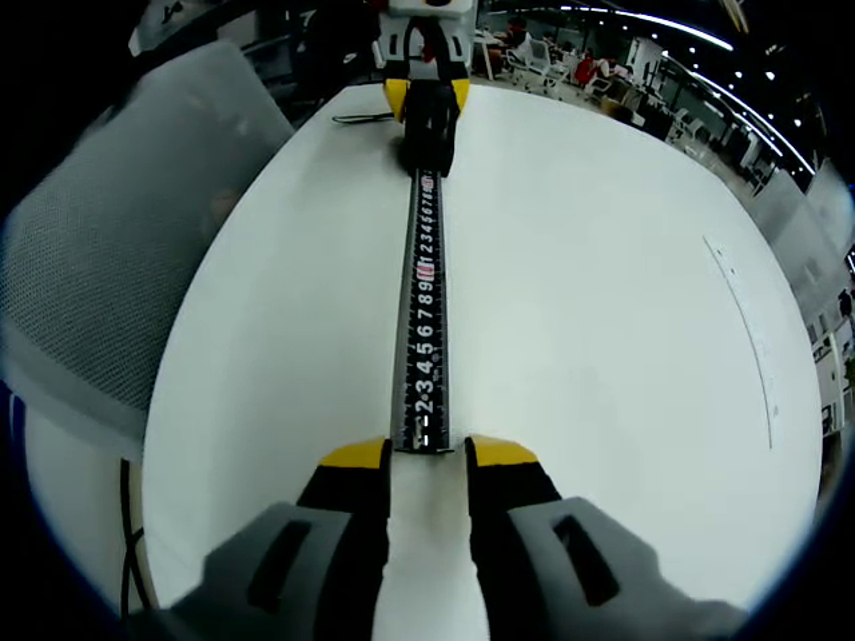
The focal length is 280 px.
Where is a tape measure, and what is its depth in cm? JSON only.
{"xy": [420, 421], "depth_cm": 12.5}
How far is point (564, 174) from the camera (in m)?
0.261
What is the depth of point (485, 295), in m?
0.173
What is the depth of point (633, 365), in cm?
15.2
